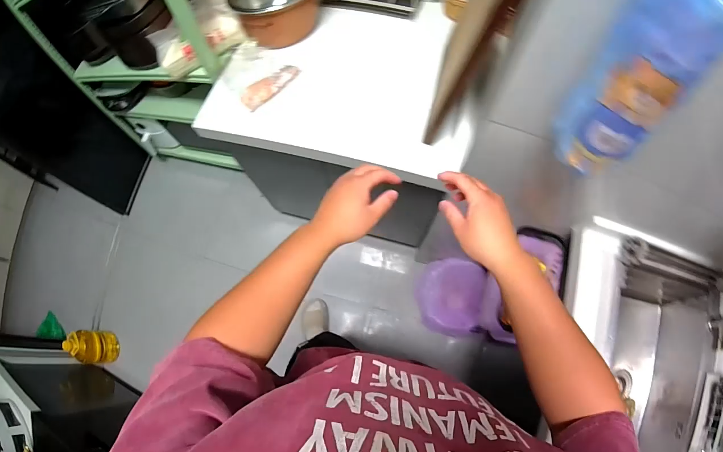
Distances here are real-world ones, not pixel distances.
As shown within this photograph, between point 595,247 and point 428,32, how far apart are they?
65.3 centimetres

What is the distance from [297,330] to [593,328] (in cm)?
107.9

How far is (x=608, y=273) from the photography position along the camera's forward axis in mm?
599

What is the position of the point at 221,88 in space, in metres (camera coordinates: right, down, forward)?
(-0.340, -0.325, 0.744)

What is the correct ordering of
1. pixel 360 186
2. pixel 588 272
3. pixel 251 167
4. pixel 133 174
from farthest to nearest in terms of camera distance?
pixel 133 174
pixel 251 167
pixel 588 272
pixel 360 186

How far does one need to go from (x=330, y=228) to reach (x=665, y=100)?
368mm

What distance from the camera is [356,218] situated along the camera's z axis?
1.383ft

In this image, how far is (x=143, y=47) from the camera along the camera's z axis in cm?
72.5

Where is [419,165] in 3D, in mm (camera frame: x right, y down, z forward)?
(115, -122, 685)

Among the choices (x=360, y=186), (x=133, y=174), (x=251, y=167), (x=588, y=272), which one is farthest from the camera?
(x=133, y=174)

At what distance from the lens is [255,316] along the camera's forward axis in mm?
346

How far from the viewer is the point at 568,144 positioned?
0.312 m

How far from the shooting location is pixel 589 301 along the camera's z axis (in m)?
0.583

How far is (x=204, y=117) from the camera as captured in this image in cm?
74.3

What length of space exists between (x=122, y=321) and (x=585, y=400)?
170.5cm

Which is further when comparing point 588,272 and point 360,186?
point 588,272

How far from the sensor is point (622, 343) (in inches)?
28.95

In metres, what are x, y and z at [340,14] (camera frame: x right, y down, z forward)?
(-0.069, -0.542, 0.784)

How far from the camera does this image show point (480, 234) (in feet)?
1.258

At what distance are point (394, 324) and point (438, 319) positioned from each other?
1.177ft

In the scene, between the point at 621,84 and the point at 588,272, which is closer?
the point at 621,84

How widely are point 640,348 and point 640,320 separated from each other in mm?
84
